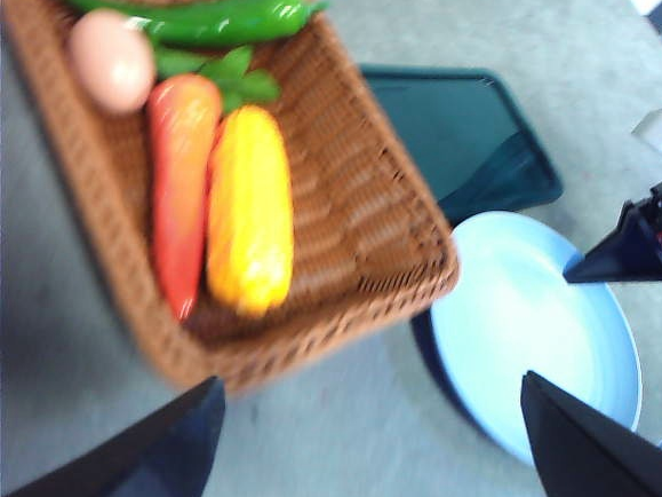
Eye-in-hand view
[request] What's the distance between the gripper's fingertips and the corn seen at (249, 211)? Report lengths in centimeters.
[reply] Around 18 cm, I'd say.
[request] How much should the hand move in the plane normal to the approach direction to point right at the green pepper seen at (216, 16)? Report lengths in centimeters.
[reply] You'd move 11 cm to the left and 10 cm up.
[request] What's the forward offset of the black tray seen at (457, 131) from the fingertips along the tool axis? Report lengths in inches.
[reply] Around 16 in forward.
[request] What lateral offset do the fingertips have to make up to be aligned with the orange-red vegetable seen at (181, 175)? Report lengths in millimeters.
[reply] Around 108 mm to the left.
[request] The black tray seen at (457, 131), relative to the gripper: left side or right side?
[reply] I'd say right.
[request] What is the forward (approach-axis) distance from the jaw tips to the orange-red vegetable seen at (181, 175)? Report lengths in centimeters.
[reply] 18 cm more.
